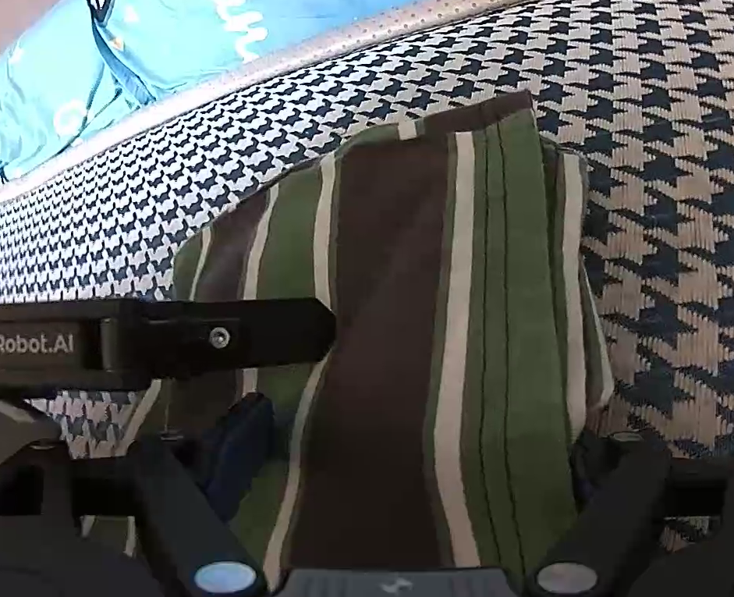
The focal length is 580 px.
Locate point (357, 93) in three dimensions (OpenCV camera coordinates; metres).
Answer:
(-0.007, -0.127, 0.346)

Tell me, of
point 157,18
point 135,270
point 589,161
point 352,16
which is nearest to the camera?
point 589,161

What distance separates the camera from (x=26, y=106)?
0.63 meters

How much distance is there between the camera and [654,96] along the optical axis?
214 mm

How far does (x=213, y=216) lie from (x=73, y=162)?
0.38 metres

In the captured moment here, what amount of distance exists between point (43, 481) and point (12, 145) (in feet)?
2.63

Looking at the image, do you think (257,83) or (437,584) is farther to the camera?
(257,83)

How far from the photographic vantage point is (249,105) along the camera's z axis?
422 millimetres

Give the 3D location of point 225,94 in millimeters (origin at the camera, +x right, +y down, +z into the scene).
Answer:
(-126, -178, 481)

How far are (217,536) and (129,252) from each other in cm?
34.9

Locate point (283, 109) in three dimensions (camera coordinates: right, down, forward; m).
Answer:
(-0.058, -0.130, 0.384)

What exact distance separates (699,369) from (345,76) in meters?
0.31

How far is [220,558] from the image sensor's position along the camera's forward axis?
6.1cm

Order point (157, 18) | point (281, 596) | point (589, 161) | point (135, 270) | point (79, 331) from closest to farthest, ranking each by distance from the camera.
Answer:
point (281, 596), point (79, 331), point (589, 161), point (135, 270), point (157, 18)

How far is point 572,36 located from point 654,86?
0.252 ft

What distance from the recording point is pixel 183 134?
1.510 feet

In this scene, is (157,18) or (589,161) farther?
(157,18)

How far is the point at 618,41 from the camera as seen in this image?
0.25 meters

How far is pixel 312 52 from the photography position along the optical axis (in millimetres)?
423

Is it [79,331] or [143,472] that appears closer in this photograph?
[143,472]

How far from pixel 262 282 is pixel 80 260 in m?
0.31

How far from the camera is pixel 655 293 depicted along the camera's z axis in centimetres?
16.2

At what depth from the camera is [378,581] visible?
0.06m
